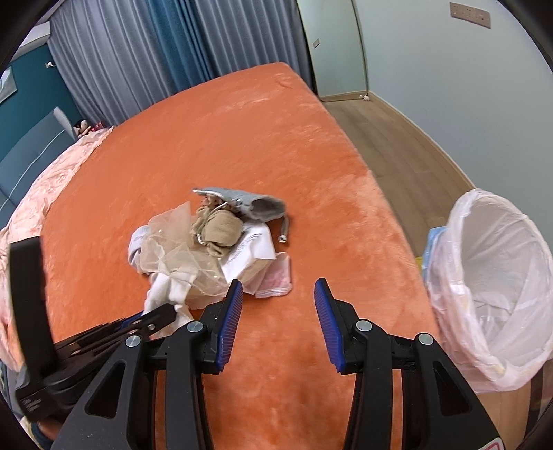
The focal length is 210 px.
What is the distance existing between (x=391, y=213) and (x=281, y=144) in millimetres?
236

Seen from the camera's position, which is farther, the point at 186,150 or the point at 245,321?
the point at 186,150

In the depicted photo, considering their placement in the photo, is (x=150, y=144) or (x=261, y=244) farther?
(x=150, y=144)

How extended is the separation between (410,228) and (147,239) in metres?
0.88

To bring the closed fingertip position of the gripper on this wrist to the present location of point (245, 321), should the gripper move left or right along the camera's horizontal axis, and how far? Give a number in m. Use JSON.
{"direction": "left", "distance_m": 0.034}

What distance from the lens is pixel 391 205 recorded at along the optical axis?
2.763 feet

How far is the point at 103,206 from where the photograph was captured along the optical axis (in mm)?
437

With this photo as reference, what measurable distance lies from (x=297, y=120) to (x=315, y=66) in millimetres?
1581

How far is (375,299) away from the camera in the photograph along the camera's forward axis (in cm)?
18.7

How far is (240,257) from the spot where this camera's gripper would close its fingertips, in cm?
8.0

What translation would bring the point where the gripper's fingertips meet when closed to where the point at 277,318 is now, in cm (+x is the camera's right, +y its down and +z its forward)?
(-0.2, 4.7, 6.9)

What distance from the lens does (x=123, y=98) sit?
1.37m

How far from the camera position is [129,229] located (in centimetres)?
34.3

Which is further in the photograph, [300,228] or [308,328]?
[300,228]

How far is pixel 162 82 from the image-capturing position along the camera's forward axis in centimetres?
136.1

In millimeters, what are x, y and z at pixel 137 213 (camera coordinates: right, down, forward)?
(-285, -39, 366)

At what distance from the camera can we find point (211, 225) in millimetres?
212

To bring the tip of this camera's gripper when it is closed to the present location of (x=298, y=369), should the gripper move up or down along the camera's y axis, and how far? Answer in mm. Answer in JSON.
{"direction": "down", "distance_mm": 85}

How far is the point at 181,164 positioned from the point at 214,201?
26.2 centimetres

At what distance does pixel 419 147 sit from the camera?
3.435 ft

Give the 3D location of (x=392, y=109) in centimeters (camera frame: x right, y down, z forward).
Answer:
(88.1, -94.5, 127.9)

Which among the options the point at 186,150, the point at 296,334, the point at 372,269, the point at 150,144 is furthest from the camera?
the point at 150,144

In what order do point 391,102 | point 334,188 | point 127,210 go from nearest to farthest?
point 334,188 < point 127,210 < point 391,102

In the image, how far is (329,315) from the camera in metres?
0.09

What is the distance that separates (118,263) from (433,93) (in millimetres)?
1511

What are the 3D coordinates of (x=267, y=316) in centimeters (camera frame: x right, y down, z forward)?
(-1.0, 8.3, 20.1)

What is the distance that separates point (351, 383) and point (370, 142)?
1310 millimetres
